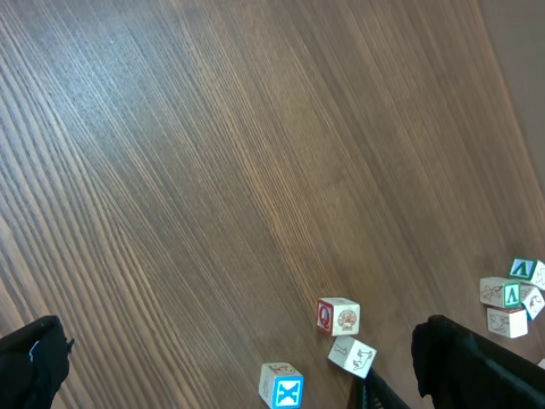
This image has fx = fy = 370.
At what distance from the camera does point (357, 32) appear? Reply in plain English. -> I'd say 40.7 centimeters.
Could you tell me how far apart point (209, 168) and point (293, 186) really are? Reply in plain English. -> That's roughly 8.7 centimeters.
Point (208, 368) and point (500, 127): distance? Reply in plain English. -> I'd say 46.4 centimeters.
